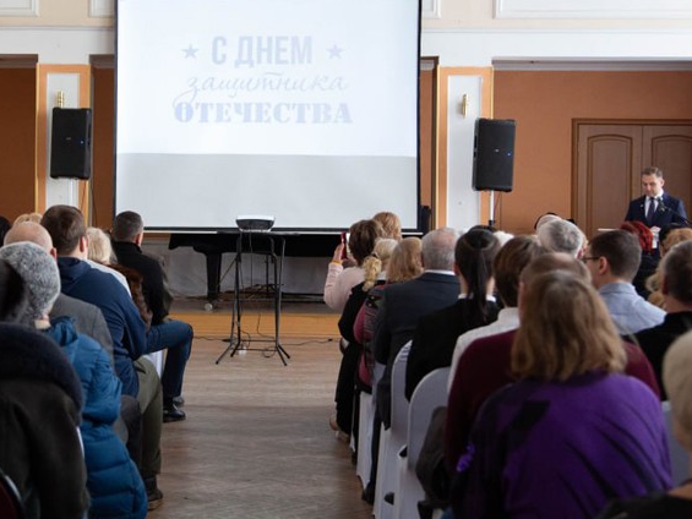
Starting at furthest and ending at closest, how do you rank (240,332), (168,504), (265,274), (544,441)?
1. (265,274)
2. (240,332)
3. (168,504)
4. (544,441)

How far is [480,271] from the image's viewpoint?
13.0 ft

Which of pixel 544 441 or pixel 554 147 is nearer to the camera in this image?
pixel 544 441

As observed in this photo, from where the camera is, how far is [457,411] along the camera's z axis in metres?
2.95

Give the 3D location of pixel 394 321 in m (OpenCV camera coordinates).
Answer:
(0.18, 0.23, 4.53)

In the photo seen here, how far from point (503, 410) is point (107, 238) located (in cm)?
325

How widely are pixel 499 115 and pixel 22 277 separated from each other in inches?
407

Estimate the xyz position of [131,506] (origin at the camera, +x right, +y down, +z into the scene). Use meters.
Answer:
(-0.60, 0.69, 3.30)

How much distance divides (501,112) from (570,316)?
35.0 feet

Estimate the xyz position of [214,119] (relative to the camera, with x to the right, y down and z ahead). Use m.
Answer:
(-1.13, -1.21, 10.05)

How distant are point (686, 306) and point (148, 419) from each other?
2.36m

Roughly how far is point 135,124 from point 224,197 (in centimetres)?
100

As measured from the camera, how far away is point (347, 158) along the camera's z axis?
10.1 meters

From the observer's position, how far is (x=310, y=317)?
10.2m

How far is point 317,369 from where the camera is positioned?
8.39 metres

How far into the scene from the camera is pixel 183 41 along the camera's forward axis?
33.0 ft

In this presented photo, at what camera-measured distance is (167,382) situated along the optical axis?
6522 mm

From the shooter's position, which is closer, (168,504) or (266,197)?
(168,504)

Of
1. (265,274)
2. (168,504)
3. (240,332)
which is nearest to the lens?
(168,504)

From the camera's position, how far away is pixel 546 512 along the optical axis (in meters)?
2.32

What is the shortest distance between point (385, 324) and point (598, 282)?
2.98 feet

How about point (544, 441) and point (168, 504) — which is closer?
point (544, 441)

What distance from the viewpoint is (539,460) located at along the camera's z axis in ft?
7.62
